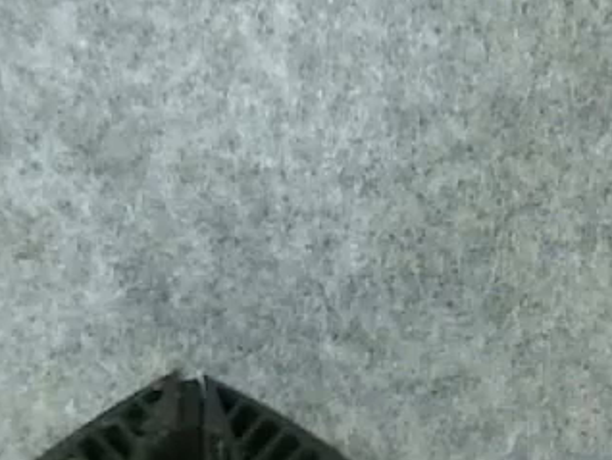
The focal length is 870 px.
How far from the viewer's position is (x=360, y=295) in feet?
0.441

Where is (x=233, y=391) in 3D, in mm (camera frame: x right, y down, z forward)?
(-10, 23, 121)

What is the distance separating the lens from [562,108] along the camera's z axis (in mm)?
140

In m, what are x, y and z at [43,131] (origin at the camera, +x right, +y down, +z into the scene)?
(-0.040, -0.015, 0.134)

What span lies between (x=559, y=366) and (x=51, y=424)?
0.078m

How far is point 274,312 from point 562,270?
4.5 centimetres

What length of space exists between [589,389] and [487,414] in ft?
0.053

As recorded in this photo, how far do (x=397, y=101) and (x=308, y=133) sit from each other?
0.015m

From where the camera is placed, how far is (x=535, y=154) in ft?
0.455

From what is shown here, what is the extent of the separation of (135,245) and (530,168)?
0.204 ft

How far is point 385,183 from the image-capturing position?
0.137 metres

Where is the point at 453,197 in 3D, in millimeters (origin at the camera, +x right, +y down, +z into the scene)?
(23, -5, 137)

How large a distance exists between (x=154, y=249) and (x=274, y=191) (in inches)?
0.80

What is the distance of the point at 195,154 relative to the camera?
13.5 cm

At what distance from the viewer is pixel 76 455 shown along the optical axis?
103 mm

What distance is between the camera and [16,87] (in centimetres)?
13.4

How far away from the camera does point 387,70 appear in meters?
0.139

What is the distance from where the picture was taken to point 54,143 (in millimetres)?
134
